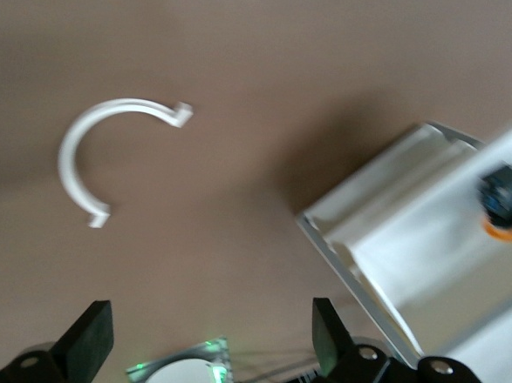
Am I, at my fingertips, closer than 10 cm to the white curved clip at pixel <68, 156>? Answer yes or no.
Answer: no
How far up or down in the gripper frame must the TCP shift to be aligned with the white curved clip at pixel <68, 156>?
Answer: up: 6.7 cm
